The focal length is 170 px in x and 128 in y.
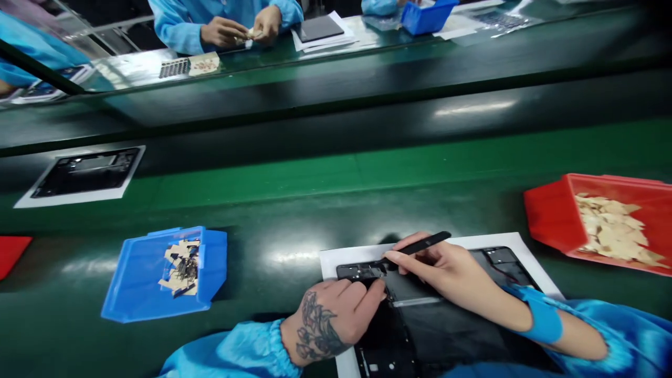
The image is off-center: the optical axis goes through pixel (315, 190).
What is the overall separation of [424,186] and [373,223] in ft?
0.425

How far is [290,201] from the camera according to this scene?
1.034 ft

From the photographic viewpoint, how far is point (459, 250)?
0.178 m

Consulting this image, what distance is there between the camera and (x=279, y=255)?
266 millimetres

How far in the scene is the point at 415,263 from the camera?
19.1 cm

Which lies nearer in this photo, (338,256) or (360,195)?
(338,256)

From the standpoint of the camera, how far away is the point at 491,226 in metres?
0.252

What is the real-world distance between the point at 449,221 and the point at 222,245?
367mm

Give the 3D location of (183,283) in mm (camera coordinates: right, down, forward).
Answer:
(-203, 191, 258)

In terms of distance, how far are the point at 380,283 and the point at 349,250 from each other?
0.064m

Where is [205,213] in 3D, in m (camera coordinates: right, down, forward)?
(-0.212, 0.059, 0.326)

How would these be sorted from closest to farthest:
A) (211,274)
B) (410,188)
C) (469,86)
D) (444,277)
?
(444,277) → (211,274) → (410,188) → (469,86)

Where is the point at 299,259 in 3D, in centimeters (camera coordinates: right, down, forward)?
(-2.3, 14.2, 26.0)

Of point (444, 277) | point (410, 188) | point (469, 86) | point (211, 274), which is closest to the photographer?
point (444, 277)

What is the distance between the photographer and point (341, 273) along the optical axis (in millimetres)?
240

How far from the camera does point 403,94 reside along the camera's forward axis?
52.2 centimetres

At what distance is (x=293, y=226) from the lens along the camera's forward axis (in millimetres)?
289

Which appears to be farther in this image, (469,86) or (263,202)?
(469,86)

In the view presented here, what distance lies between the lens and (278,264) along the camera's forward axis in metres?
0.261

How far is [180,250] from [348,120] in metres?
0.561

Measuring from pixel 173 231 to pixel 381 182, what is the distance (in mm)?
351

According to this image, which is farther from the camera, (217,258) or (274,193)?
(274,193)

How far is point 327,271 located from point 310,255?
0.037 metres
